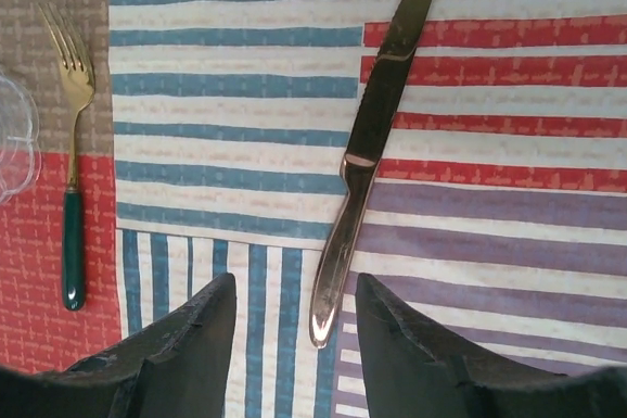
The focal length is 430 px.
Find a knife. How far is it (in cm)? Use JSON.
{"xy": [384, 90], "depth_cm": 21.6}
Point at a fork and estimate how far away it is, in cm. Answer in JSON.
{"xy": [77, 79], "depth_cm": 26.0}
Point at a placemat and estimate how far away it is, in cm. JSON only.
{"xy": [504, 220], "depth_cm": 21.7}
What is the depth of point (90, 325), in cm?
30.0
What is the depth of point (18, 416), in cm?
3.8
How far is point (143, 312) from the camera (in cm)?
28.6
